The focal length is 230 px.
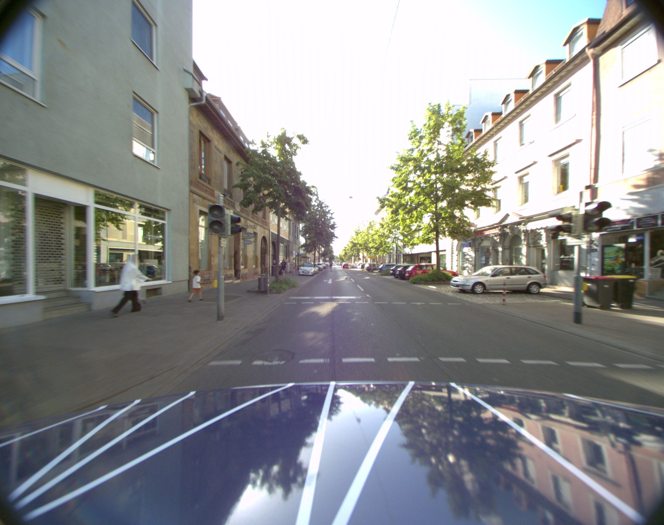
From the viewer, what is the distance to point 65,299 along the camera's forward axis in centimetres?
602

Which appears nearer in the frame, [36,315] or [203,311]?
[36,315]

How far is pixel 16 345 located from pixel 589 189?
20.3 m

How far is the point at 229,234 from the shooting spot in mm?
5908

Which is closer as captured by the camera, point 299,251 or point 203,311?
point 203,311

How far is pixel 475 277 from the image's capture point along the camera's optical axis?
12.1 metres

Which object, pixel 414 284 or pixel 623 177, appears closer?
pixel 623 177

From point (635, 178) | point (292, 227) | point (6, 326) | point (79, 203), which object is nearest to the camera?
point (6, 326)

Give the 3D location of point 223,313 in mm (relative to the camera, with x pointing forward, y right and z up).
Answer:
(7410, -3478, -1522)

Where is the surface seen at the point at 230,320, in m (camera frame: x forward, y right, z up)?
(6.70, -2.95, -1.57)

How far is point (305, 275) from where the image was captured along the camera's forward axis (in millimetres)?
28075

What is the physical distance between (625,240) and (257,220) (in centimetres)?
2188

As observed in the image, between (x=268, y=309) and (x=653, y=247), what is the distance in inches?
690

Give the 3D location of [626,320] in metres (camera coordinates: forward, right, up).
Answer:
(6.76, 8.51, -1.60)

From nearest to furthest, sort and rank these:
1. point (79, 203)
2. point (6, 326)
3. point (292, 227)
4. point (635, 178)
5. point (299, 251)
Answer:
point (6, 326)
point (79, 203)
point (635, 178)
point (292, 227)
point (299, 251)

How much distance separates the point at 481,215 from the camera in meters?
20.1

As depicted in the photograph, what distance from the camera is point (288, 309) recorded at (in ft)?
28.1

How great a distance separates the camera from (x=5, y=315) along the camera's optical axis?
446cm

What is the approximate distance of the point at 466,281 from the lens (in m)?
11.6

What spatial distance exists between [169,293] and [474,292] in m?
13.3

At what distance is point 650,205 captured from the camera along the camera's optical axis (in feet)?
30.4

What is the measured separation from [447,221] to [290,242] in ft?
72.6

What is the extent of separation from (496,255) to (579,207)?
7.41 meters
